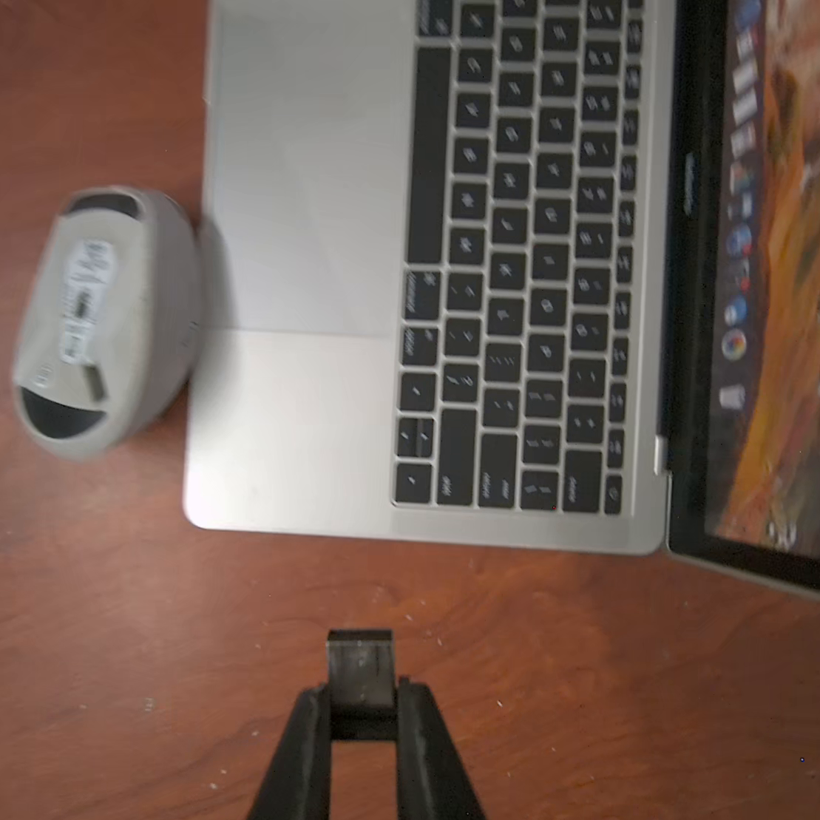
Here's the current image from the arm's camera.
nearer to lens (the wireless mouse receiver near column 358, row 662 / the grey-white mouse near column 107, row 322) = wireless mouse receiver
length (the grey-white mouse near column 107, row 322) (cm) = 10.3
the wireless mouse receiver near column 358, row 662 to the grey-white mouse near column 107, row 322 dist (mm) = 160
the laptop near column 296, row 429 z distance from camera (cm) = 22.5
